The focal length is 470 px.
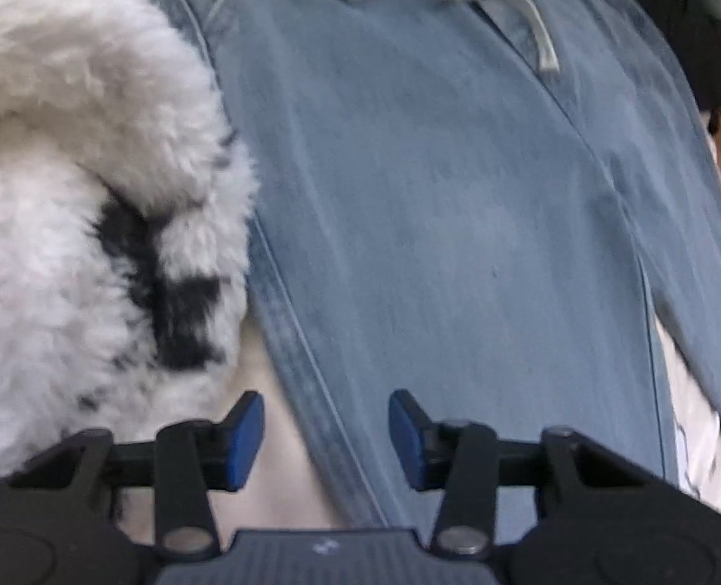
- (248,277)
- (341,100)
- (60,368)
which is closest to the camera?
(60,368)

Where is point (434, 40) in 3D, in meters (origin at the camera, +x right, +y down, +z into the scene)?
(0.047, -0.151, 0.251)

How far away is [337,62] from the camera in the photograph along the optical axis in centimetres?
21.7

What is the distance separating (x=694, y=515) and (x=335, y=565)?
0.190 feet

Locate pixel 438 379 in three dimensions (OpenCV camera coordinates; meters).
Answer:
(0.034, 0.038, 0.201)

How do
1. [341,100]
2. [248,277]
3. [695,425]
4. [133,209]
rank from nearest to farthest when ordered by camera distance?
[133,209] < [248,277] < [341,100] < [695,425]

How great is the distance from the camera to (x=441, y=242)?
0.219 metres

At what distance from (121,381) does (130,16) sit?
91mm

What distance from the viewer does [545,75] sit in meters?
0.283

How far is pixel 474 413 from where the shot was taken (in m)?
0.206

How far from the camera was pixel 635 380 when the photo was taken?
26.6 centimetres

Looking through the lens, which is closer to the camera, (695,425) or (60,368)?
(60,368)

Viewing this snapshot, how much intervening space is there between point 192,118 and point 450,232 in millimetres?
146

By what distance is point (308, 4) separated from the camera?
219 mm

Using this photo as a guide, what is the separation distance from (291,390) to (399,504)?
0.065 m

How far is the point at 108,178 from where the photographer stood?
104 millimetres

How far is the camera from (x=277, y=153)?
0.187m

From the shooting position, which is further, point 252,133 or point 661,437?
point 661,437

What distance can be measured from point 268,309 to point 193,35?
125 mm

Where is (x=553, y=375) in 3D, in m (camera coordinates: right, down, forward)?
(0.103, 0.044, 0.233)

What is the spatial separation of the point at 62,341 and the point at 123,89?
5.8cm

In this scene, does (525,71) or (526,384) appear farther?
(525,71)

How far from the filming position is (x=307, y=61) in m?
0.209
